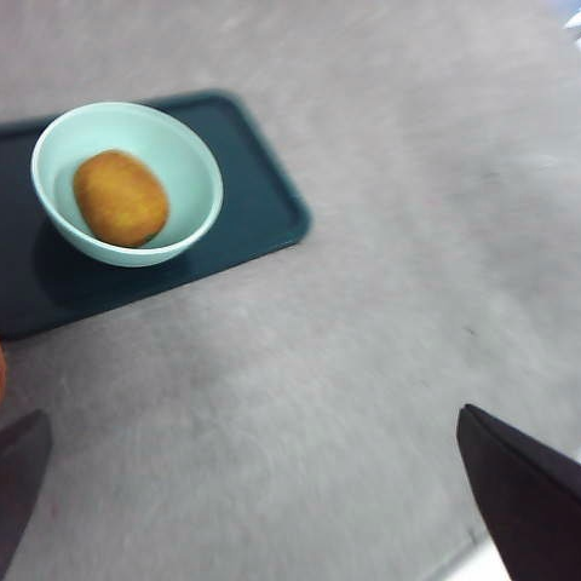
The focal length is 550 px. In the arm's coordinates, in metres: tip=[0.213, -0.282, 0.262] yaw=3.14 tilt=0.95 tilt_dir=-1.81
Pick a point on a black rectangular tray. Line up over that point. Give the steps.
Black rectangular tray: pixel (36, 285)
Going straight down, the gripper lands at: (130, 551)
Gap right in the picture ≈ -0.081 m
Gap up in the picture ≈ 0.158 m
Picture right, in the arm's axes = (cos(yaw), sin(yaw)) = (cos(3.14), sin(3.14)) = (-1.000, 0.002)
Picture up, in the arm's axes = (-sin(yaw), cos(yaw)) = (-0.002, -1.000)
Move = gap right × picture right + gap up × picture up = -0.081 × (-1.000, 0.002) + 0.158 × (-0.002, -1.000) = (0.081, -0.158) m
New position = tip + move = (0.213, -0.282) + (0.081, -0.158) = (0.294, -0.440) m
Distance to move = √(0.081² + (-0.158)²) = 0.178 m
Lined up already (within 0.02 m)? 0.178 ≥ 0.02, so no
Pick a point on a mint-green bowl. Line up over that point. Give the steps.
Mint-green bowl: pixel (139, 130)
Going straight down, the gripper lands at: (130, 551)
Gap right in the picture ≈ -0.032 m
Gap up in the picture ≈ 0.274 m
Picture right, in the arm's axes = (cos(yaw), sin(yaw)) = (cos(3.14), sin(3.14)) = (-1.000, 0.002)
Picture up, in the arm's axes = (-sin(yaw), cos(yaw)) = (-0.002, -1.000)
Move = gap right × picture right + gap up × picture up = -0.032 × (-1.000, 0.002) + 0.274 × (-0.002, -1.000) = (0.031, -0.274) m
New position = tip + move = (0.213, -0.282) + (0.031, -0.274) = (0.244, -0.556) m
Distance to move = √(0.031² + (-0.274)²) = 0.276 m
Lined up already (within 0.02 m)? 0.276 ≥ 0.02, so no
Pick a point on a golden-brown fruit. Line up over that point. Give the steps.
Golden-brown fruit: pixel (120, 196)
Going straight down, the gripper lands at: (130, 551)
Gap right in the picture ≈ -0.038 m
Gap up in the picture ≈ 0.206 m
Picture right, in the arm's axes = (cos(yaw), sin(yaw)) = (cos(3.14), sin(3.14)) = (-1.000, 0.002)
Picture up, in the arm's axes = (-sin(yaw), cos(yaw)) = (-0.002, -1.000)
Move = gap right × picture right + gap up × picture up = -0.038 × (-1.000, 0.002) + 0.206 × (-0.002, -1.000) = (0.038, -0.206) m
New position = tip + move = (0.213, -0.282) + (0.038, -0.206) = (0.251, -0.488) m
Distance to move = √(0.038² + (-0.206)²) = 0.209 m
Lined up already (within 0.02 m)? 0.209 ≥ 0.02, so no
